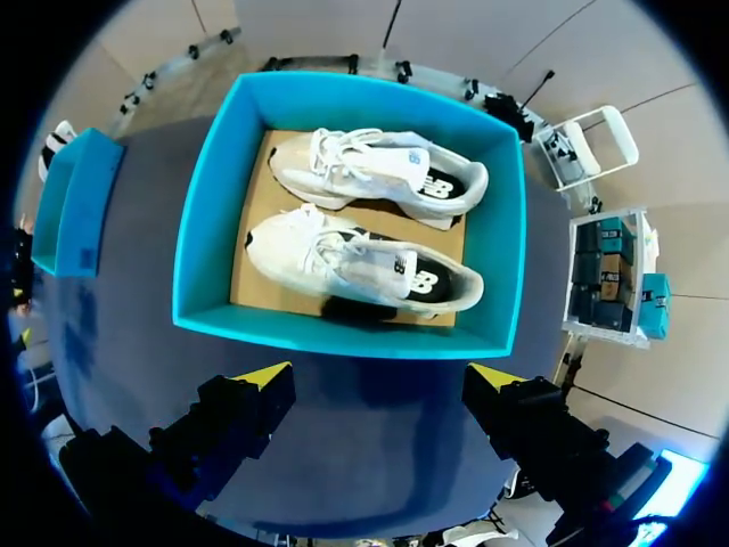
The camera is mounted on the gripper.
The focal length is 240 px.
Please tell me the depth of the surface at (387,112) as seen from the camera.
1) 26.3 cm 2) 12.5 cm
1) 26.3 cm
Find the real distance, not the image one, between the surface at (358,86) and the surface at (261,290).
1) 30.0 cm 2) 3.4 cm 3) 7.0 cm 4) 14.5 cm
1) 30.0 cm
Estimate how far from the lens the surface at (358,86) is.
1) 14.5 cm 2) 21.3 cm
2) 21.3 cm
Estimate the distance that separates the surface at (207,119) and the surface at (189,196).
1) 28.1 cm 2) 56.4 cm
1) 28.1 cm
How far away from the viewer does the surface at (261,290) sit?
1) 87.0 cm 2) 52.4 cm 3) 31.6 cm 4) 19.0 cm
3) 31.6 cm
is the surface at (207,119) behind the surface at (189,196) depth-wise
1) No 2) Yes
2) Yes
